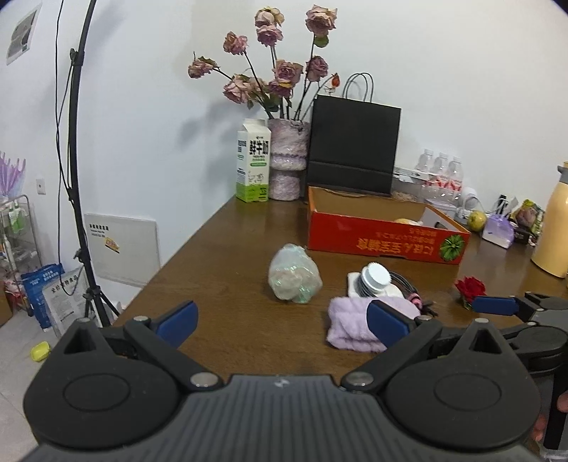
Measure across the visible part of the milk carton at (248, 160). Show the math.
Real size ≈ 9.1 cm
Edges: (237, 160), (269, 161)
Size in pixels = √((269 - 237)² + (161 - 160)²) = 32 px
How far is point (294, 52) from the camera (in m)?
0.720
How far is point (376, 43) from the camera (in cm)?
67.6
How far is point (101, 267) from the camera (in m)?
1.079
